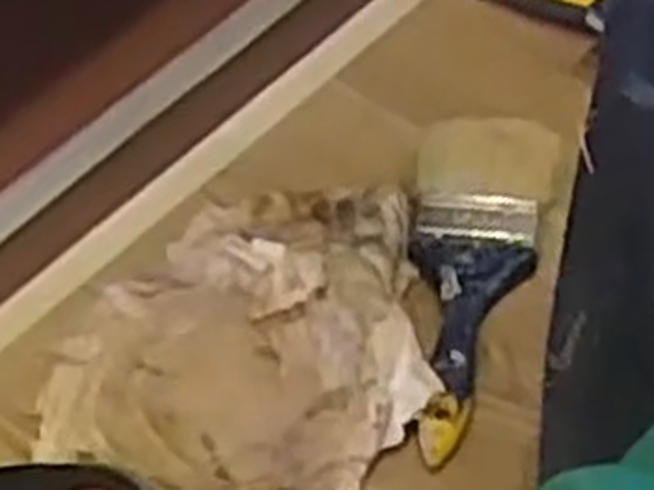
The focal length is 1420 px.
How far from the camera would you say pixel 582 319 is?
550 mm

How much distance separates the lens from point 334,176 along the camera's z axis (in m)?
0.879

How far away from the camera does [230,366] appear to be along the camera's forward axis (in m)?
0.768

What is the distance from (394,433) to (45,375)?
0.199 m

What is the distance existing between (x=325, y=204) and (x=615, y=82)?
32.1 cm

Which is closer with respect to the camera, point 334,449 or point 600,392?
point 600,392

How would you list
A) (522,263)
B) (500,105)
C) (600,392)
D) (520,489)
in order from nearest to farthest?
(600,392) < (520,489) < (522,263) < (500,105)

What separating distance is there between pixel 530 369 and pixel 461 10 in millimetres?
302

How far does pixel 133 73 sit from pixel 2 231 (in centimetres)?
12.0

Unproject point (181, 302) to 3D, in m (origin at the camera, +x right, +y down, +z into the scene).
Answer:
(-0.079, 0.032, 0.796)

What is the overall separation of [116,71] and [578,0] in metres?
0.294

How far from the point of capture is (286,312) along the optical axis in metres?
0.778

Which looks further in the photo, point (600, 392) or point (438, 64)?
point (438, 64)

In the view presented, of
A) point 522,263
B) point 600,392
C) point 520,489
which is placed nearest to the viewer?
point 600,392

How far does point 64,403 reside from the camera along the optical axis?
2.561ft

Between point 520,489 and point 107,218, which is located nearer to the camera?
point 520,489

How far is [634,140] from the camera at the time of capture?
1.780 feet

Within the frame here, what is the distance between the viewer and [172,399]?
2.486 ft

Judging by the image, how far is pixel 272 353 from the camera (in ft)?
2.514

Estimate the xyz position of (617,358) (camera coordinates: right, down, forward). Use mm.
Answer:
(110, 43, 530)

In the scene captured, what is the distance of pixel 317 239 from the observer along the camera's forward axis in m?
0.824

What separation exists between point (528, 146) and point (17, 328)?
0.311 metres

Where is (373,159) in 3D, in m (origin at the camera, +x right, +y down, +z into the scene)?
(0.029, -0.053, 0.882)
